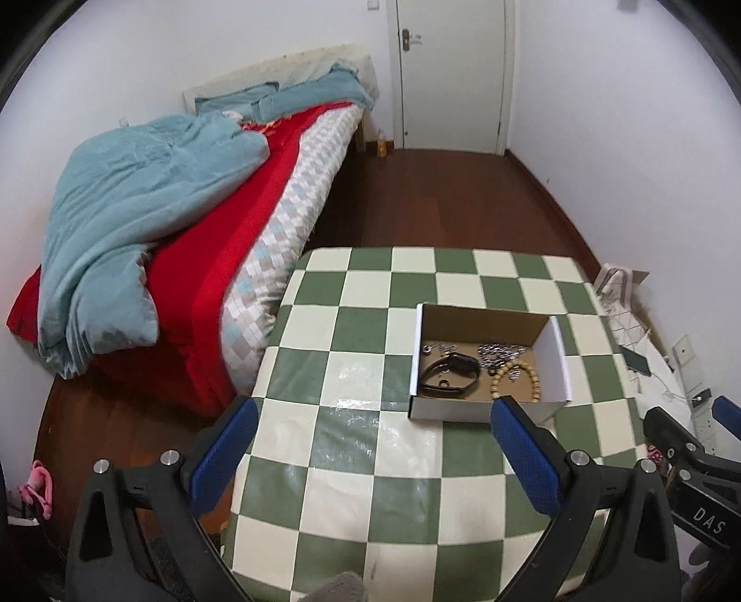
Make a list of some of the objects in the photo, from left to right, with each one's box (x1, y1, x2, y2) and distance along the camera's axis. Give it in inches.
red blanket: [7, 102, 349, 416]; 17.1 in
bed: [93, 44, 378, 416]; 17.3 in
blue pillow: [195, 82, 279, 121]; 60.0 in
blue pillow: [254, 65, 374, 123]; 56.1 in
plastic bottle: [377, 130, 387, 158]; 75.5 in
white cardboard box: [408, 304, 572, 424]; 14.1 in
silver metal chain: [477, 343, 526, 382]; 14.3 in
wooden bead bracelet: [490, 360, 540, 401]; 13.2 in

